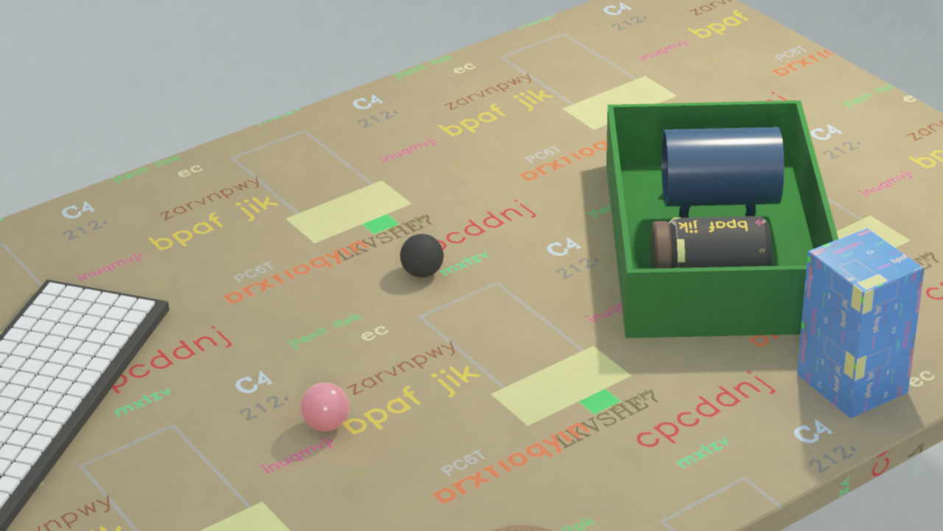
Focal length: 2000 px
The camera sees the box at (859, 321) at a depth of 1.71 m.
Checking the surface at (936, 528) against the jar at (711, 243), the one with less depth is the jar at (711, 243).
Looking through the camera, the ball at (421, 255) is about 1.93 m away.
